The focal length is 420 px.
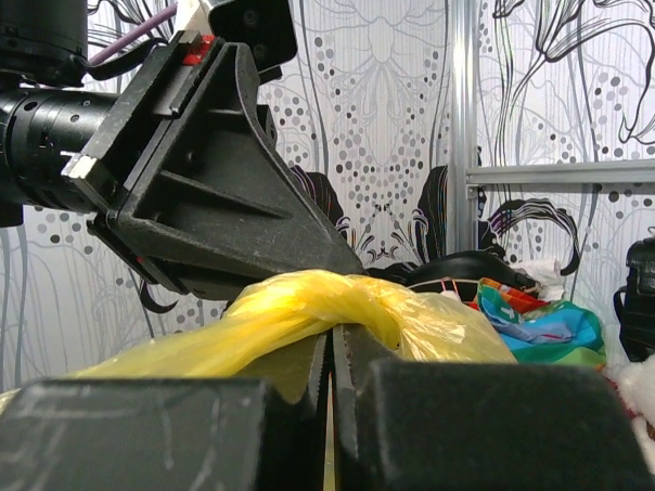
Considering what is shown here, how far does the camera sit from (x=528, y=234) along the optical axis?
2.465 feet

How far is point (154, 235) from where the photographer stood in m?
0.146

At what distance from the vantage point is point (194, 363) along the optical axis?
8.8cm

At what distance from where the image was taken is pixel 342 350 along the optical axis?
92mm

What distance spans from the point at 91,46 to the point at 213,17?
0.430 metres

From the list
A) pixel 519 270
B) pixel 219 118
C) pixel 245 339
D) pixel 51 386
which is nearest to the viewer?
pixel 51 386

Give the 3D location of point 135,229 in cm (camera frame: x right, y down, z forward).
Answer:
(-6.6, -0.6, 14.4)

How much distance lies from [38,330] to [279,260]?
55.8 cm

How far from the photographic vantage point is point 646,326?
0.534 metres

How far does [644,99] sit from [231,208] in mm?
651

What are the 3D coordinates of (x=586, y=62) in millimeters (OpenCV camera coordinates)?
(389, -276, 627)

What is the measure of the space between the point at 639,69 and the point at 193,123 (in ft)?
2.151

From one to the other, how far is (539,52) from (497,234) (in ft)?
1.059

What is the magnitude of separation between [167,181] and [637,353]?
2.190 ft

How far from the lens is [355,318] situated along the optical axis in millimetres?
116

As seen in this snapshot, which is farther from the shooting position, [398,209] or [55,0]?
[398,209]

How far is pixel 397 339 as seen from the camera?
11.9cm

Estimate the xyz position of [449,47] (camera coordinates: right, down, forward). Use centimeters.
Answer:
(23.4, -38.1, 80.6)

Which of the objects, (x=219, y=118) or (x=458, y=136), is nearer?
(x=219, y=118)

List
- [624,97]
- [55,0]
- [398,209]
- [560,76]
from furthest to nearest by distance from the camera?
1. [398,209]
2. [560,76]
3. [624,97]
4. [55,0]

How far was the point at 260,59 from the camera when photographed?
243mm

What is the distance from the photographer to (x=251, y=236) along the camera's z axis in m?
0.153

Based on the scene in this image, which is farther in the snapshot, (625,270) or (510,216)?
(510,216)
